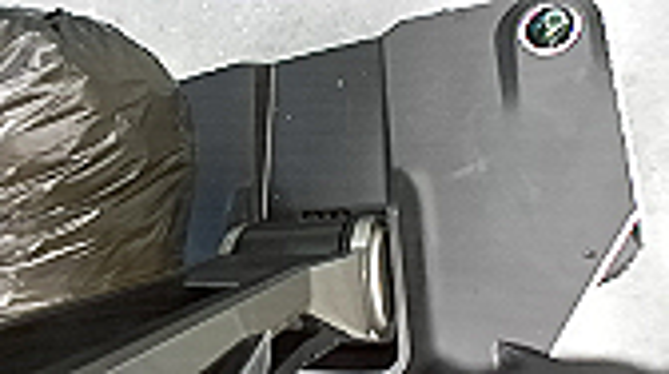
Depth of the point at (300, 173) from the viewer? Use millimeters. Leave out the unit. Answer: 508
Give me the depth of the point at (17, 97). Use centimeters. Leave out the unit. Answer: 23.9
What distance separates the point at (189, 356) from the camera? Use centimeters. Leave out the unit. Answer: 15.8
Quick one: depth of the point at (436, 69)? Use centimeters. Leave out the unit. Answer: 43.1
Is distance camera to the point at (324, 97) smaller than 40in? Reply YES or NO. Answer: YES
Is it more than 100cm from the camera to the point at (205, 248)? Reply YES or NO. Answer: NO
